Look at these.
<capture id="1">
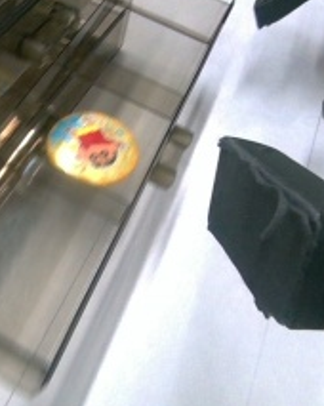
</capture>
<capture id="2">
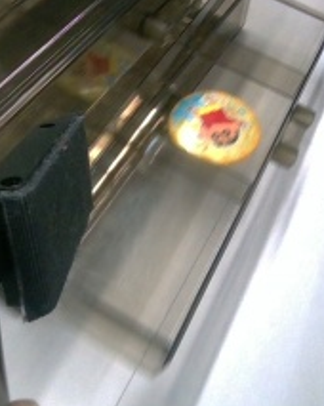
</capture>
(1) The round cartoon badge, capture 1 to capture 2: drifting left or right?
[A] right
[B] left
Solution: [A] right
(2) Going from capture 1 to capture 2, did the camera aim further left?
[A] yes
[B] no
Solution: [A] yes
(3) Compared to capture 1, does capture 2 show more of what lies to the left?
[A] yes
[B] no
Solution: [A] yes
